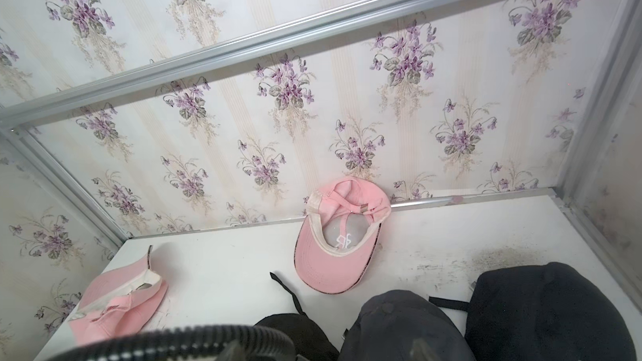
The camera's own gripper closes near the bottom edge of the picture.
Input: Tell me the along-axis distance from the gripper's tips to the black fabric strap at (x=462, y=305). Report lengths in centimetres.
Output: 26.4 cm
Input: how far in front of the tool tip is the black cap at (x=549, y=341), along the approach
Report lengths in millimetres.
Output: 147 mm
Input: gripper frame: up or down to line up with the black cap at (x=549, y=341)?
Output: down
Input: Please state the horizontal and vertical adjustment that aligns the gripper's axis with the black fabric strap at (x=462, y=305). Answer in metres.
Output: right 0.231 m, then down 0.249 m
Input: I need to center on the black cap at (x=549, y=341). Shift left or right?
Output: right
